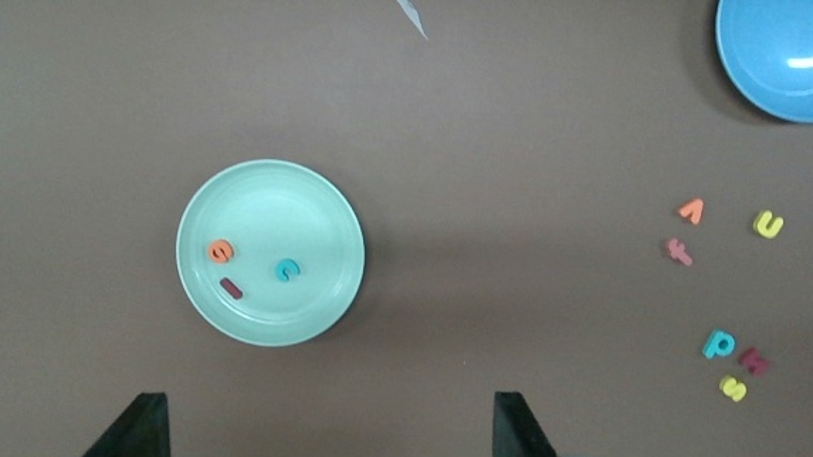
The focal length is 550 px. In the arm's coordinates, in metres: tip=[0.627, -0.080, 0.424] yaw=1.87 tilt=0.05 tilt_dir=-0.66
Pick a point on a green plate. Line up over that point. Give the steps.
Green plate: at (275, 210)
Spot straight below the gripper: (374, 207)
Error right in the image ≈ -0.105 m
Error up in the image ≈ -0.001 m
Image right, in the arm's axes = (cos(yaw), sin(yaw)) = (cos(1.87), sin(1.87)) = (-0.295, 0.956)
Image up, in the arm's axes = (-sin(yaw), cos(yaw)) = (-0.956, -0.295)
Move = error right × image right + error up × image up = -0.105 × (-0.295, 0.956) + (-0.001) × (-0.956, -0.295) = (0.032, -0.100) m
New position = tip + move = (0.627, -0.080) + (0.032, -0.100) = (0.659, -0.180) m
Distance to move = √(0.032² + (-0.100)²) = 0.105 m
Lined up before the move (within 0.02 m)? 0.105 ≥ 0.02, so no
